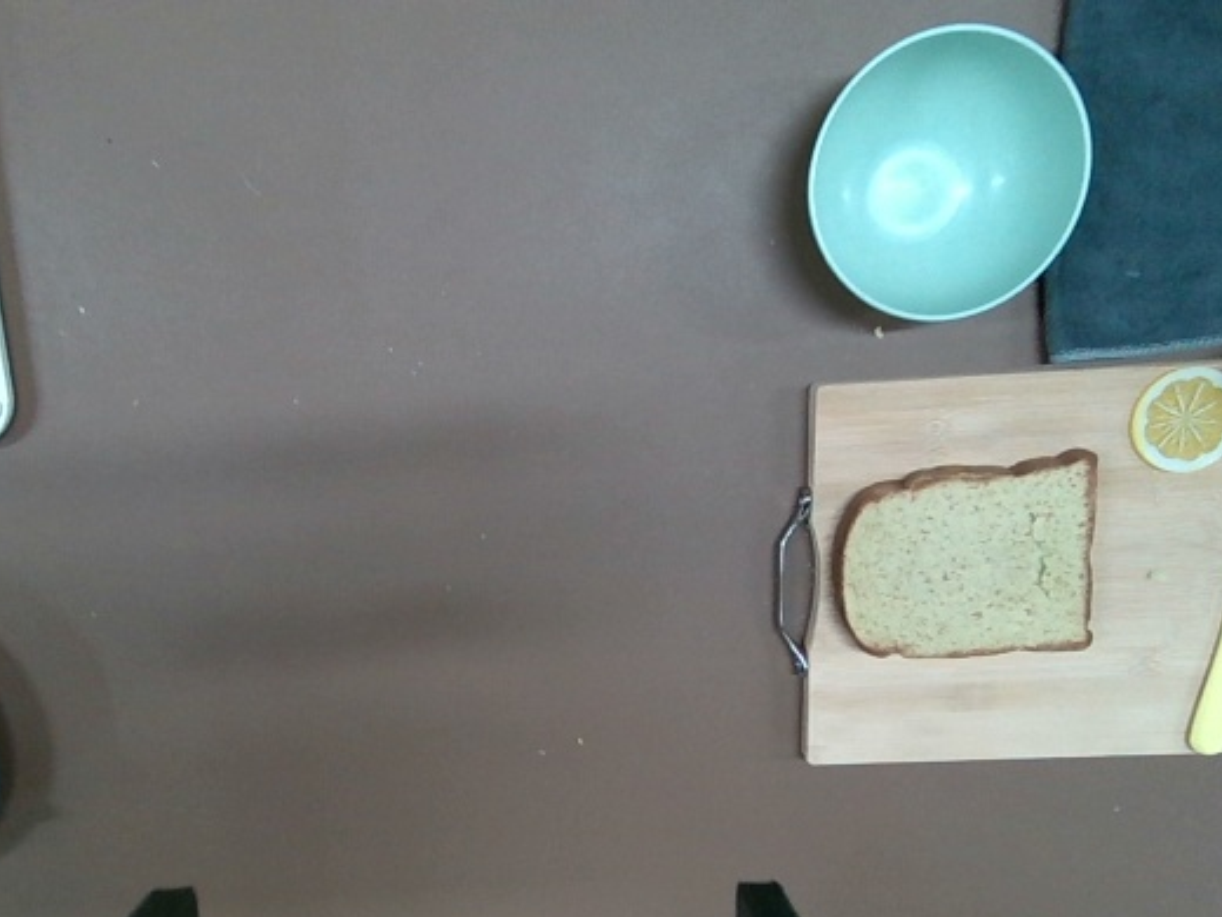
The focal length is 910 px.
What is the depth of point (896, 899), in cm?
60.3
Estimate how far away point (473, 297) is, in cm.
51.5
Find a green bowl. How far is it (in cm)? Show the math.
Pixel: (952, 151)
Edge pixels: (855, 77), (1045, 266)
Apparent size = √((1045 − 855)² + (266 − 77)²) = 268 px
Real size ≈ 13.2 cm
Distance from the camera = focal length × real size ÷ apparent size = 910 × 13.2 ÷ 268 = 44.8 cm
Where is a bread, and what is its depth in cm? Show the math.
Pixel: (962, 563)
Edge pixels: (836, 564), (1089, 549)
Apparent size = √((1089 − 836)² + (564 − 549)²) = 253 px
Real size ≈ 14.2 cm
Distance from the camera = focal length × real size ÷ apparent size = 910 × 14.2 ÷ 253 = 51.1 cm
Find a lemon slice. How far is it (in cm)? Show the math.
Pixel: (1192, 410)
Edge pixels: (1187, 367), (1187, 471)
Apparent size = 471 − 367 = 104 px
Real size ≈ 5.7 cm
Distance from the camera = focal length × real size ÷ apparent size = 910 × 5.7 ÷ 104 = 49.9 cm
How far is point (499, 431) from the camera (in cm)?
53.6
